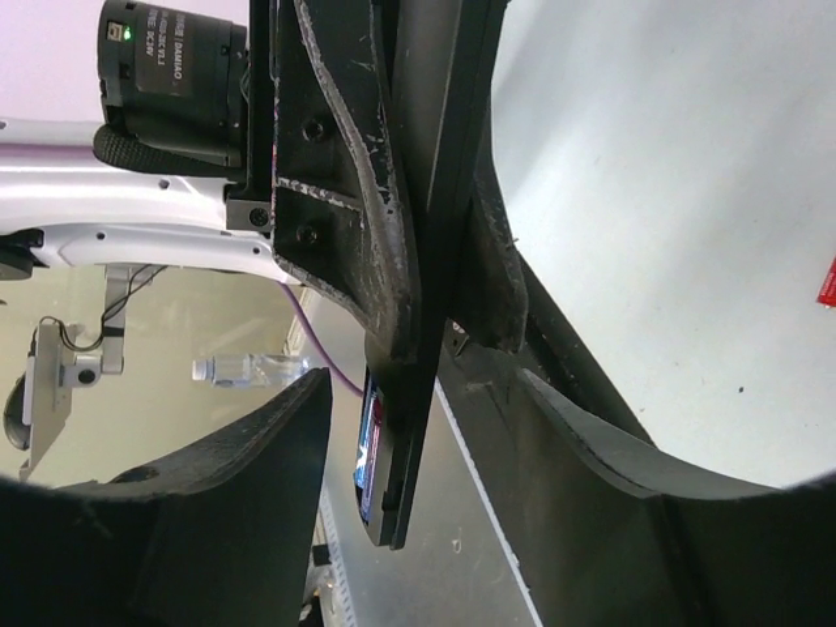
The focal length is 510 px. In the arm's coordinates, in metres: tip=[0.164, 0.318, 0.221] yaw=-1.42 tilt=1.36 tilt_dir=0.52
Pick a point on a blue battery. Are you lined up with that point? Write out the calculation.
Blue battery: pixel (370, 446)
Where the gripper would land, going straight down: (780, 402)
Error right in the picture ≈ -0.002 m
Error up in the picture ≈ -0.020 m
Picture right, in the arm's axes = (cos(yaw), sin(yaw)) = (cos(-1.42), sin(-1.42)) = (0.150, -0.989)
Picture up, in the arm's axes = (-sin(yaw), cos(yaw)) = (0.989, 0.150)
Move = error right · picture right + error up · picture up = -0.002 · (0.150, -0.989) + (-0.020) · (0.989, 0.150) = (-0.020, -0.001) m
New position = tip + move = (0.164, 0.318) + (-0.020, -0.001) = (0.144, 0.317) m
Distance to move = √((-0.020)² + (-0.001)²) = 0.02002 m
Lined up (within 0.02 m)? 0.02002 ≥ 0.02, so no
